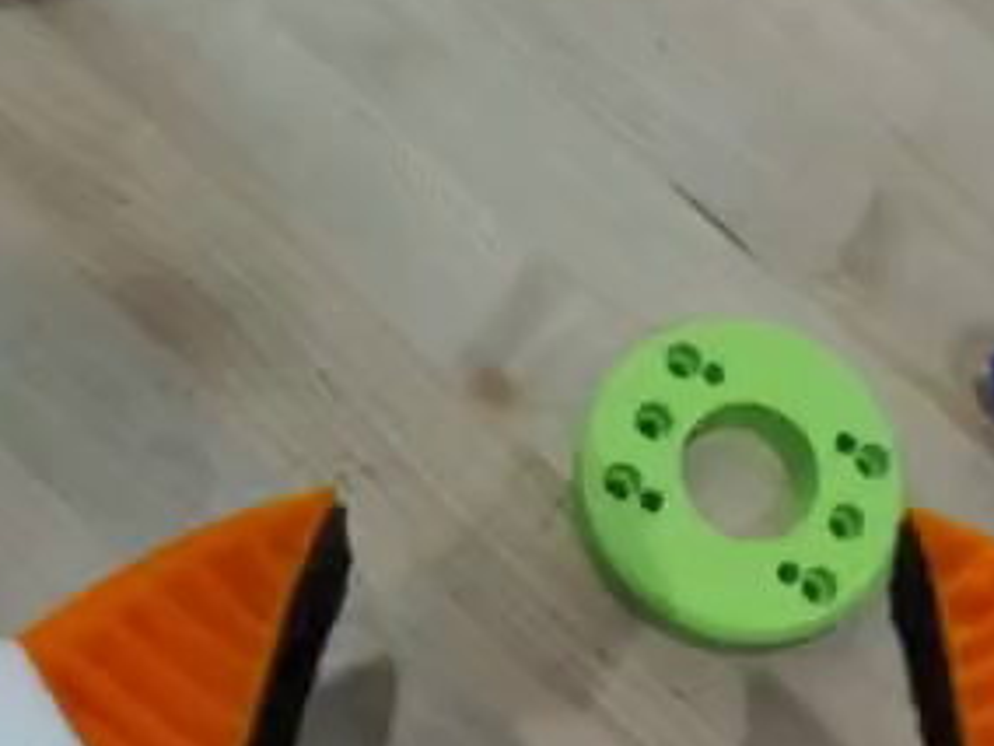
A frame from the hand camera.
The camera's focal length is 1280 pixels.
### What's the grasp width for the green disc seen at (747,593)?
87 mm

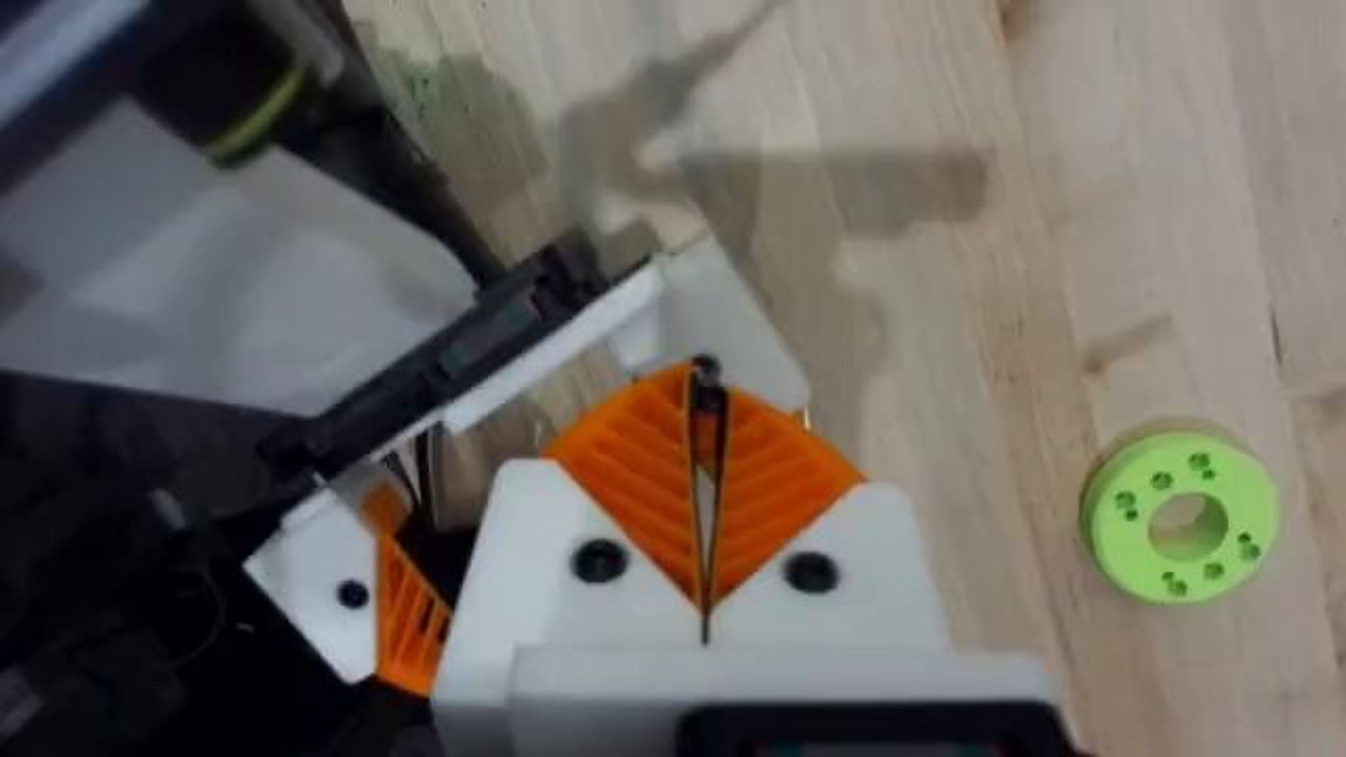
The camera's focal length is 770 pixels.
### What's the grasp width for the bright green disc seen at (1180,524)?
90 mm

